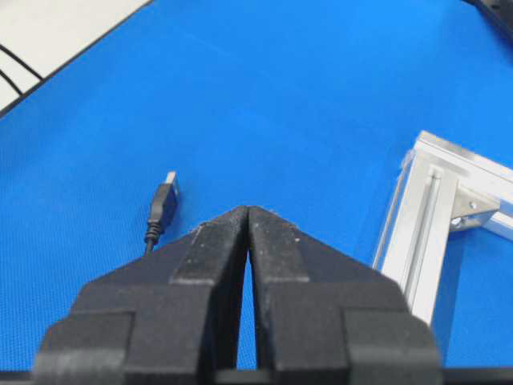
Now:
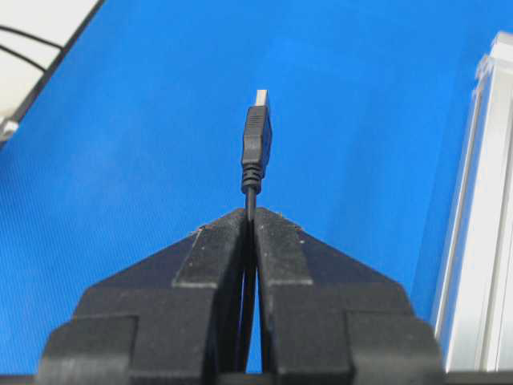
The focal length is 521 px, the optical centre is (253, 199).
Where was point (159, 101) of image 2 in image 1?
[121, 136]
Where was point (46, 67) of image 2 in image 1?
[23, 92]
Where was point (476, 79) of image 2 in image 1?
[400, 169]
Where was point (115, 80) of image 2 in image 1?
[85, 112]
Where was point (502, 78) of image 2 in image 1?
[419, 165]
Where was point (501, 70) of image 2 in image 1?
[420, 159]
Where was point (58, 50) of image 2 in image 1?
[37, 80]
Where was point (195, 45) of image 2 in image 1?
[163, 99]
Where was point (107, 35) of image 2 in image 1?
[86, 76]
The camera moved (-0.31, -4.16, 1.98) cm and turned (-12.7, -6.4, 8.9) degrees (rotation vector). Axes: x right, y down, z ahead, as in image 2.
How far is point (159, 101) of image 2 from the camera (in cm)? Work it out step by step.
Same point in image 1: (121, 136)
Lens distortion: small
With the camera's turn undone = (121, 136) rotated by (12.7, 6.4, -8.9) degrees = (159, 35)
Parallax in y = 35 - 101 = -66 px
Pixels from centre = 35 - 199 = -164 px
Depth = (focal length × move down - pixels from centre × move ahead) / parallax = (521 × (-4.16) - (-164) × 1.98) / (-66) = (-2167.36 - (-324.72)) / (-66) = -1842.64 / (-66) = 27.9 cm
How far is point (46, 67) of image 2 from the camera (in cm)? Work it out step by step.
Same point in image 1: (23, 92)
Lens distortion: small
With the camera's turn undone = (23, 92) rotated by (12.7, 6.4, -8.9) degrees = (54, 7)
Parallax in y = 7 - 67 = -60 px
Pixels from centre = 7 - 199 = -192 px
Depth = (focal length × move down - pixels from centre × move ahead) / parallax = (521 × (-4.16) - (-192) × 1.98) / (-60) = (-2167.36 - (-380.16)) / (-60) = -1787.2 / (-60) = 29.8 cm
